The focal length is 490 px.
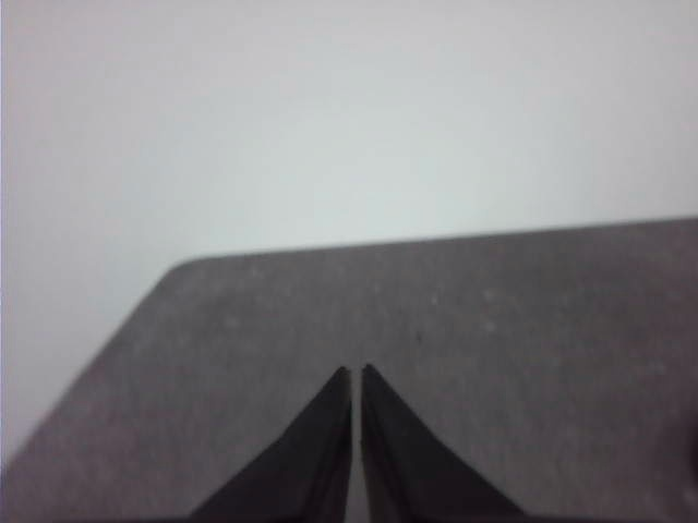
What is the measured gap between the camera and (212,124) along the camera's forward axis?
67.5 centimetres

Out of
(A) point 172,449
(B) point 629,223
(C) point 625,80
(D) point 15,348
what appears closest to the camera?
(A) point 172,449

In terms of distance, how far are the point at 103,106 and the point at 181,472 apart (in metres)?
0.509

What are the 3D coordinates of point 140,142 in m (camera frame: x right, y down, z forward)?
(-0.297, -0.164, 0.680)

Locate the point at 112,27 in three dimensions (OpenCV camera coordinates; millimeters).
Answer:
(-306, -295, 624)

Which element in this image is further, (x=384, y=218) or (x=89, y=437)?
(x=384, y=218)

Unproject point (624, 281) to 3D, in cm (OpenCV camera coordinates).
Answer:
(31.3, 2.3, 58.4)

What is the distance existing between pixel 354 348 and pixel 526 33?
464 millimetres

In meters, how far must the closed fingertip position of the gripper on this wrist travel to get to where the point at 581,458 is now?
0.301

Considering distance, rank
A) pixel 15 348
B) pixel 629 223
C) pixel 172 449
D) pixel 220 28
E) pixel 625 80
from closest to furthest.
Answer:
pixel 172 449
pixel 220 28
pixel 625 80
pixel 629 223
pixel 15 348

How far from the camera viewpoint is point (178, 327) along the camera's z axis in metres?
0.569

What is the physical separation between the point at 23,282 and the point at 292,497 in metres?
0.844

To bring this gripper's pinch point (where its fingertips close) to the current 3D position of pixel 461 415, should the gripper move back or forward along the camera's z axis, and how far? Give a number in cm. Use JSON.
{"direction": "forward", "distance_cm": 27.9}

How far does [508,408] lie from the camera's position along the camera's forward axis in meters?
0.406

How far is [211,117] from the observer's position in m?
0.671

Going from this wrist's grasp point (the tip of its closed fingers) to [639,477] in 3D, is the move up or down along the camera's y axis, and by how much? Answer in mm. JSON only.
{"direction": "down", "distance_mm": 116}

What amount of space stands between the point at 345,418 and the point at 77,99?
27.95 inches

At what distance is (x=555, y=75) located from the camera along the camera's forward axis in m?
0.664

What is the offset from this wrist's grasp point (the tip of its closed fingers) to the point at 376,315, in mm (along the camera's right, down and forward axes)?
(21, 30, 434)

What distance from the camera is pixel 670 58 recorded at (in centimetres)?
66.2

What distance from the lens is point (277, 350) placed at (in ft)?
1.672

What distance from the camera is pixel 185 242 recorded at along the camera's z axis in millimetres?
741

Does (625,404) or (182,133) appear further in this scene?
(182,133)

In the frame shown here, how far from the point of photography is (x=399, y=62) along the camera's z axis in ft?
2.133

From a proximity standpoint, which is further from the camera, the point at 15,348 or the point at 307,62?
the point at 15,348

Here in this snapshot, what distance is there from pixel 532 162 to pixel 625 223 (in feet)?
0.589

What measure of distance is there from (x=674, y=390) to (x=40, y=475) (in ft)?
1.662
